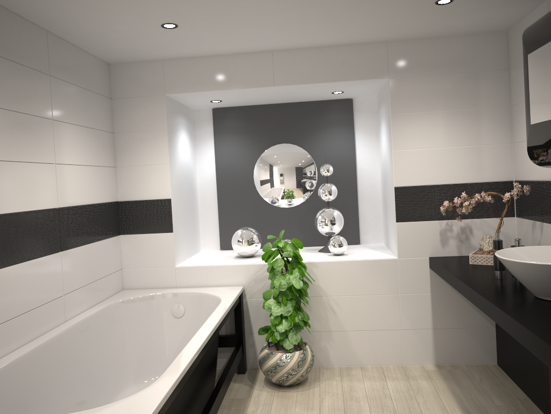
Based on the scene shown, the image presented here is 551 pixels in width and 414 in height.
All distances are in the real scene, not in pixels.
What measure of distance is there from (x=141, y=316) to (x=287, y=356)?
117 cm

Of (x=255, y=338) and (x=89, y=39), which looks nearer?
(x=89, y=39)

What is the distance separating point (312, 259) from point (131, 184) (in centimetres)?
161

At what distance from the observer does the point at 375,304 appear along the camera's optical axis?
375 centimetres

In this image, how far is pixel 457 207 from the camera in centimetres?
367

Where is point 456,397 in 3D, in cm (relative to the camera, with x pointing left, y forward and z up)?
(-121, 318, -137)

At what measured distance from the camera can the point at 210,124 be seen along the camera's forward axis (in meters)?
4.69

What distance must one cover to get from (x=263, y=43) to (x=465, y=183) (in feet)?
6.12

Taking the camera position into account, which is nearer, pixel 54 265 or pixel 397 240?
pixel 54 265

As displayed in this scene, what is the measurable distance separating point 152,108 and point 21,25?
1247 mm

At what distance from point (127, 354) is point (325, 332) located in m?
1.52

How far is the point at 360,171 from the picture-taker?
4.57m

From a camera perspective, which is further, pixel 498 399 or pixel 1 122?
pixel 498 399

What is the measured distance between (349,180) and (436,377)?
6.12 feet

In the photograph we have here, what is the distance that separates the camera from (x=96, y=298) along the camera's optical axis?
3469mm

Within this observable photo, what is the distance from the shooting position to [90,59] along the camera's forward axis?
3.58 meters

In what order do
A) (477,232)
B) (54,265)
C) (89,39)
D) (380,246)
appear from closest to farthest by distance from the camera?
1. (54,265)
2. (89,39)
3. (477,232)
4. (380,246)

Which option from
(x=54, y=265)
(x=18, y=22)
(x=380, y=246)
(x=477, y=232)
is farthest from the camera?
(x=380, y=246)

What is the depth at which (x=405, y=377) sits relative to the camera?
11.6 feet

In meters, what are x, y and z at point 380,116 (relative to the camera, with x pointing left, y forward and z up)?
(-0.94, 4.28, 0.67)

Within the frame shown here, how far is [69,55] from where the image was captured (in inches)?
129

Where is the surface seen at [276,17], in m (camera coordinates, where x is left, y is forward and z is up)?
(-0.01, 3.01, 1.10)

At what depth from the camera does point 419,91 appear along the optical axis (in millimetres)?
3671
